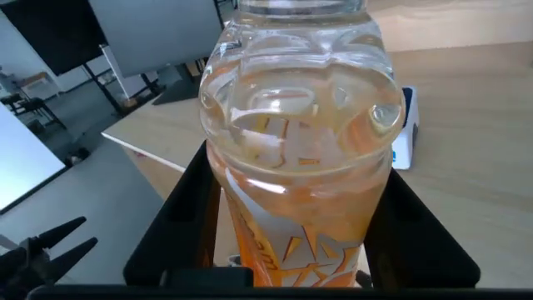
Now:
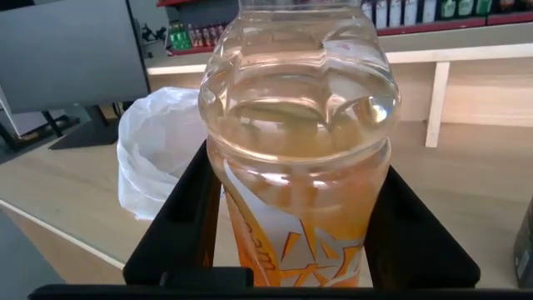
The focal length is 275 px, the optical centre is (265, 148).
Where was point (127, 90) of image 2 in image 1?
[207, 46]
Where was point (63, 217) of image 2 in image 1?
[171, 154]
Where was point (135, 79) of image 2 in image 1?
[214, 35]
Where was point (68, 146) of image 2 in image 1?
[166, 101]
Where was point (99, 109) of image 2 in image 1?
[186, 67]
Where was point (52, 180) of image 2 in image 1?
[158, 128]
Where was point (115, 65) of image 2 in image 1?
[196, 23]
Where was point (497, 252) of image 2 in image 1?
out of view
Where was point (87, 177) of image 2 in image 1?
[184, 124]
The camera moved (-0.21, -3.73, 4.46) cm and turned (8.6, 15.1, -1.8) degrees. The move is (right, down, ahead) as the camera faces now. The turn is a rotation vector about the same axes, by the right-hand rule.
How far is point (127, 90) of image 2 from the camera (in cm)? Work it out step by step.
Match in image 1: (207, 46)
Lens distortion: small
Corrected for the turn = (207, 46) rotated by (-8.6, -15.1, 1.8) degrees = (132, 81)
Shift in y = 81 - 90 = -9 px, too small to triangulate
Depth ~ 78.7 cm
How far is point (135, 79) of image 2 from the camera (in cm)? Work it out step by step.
Match in image 1: (214, 35)
Lens distortion: small
Corrected for the turn = (214, 35) rotated by (-8.6, -15.1, 1.8) degrees = (141, 71)
Shift in y = 71 - 79 = -8 px, too small to triangulate
Depth ~ 76.8 cm
